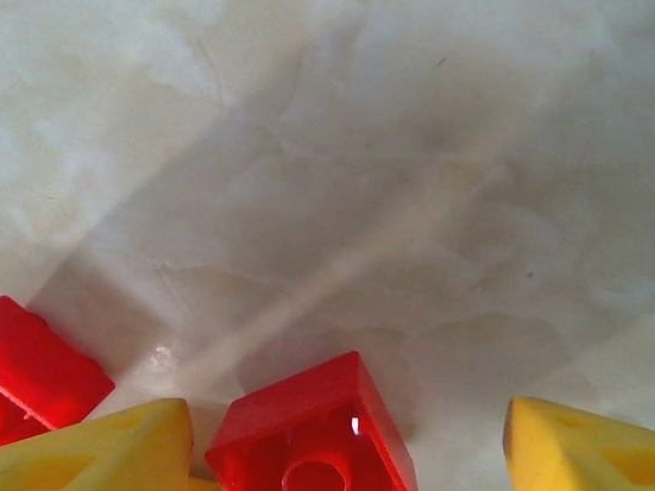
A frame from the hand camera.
The red brick near x=316, y=447 is how far from the camera in centimetres? A rough figure will do.
Answer:
9
Range to the point at x=379, y=57 in centimetres? A rough figure will do.
Answer:
9
Find the distance between the point at x=552, y=473 and the camera. Use centimetres. A rough figure will do.
Answer:
7
Camera-to-point at x=50, y=416 range in centimetres? A rough figure will do.
Answer:
9
The point at x=50, y=416 to the point at x=413, y=394, how far in centimetres? A rough figure will do.
Answer:
7
What's the depth to the point at x=413, y=394 in centimetres? A rough figure will do.
Answer:
11
How distant is the red brick near x=316, y=447 from the point at x=470, y=391 in centimetres? A rough figure will do.
Answer:
4
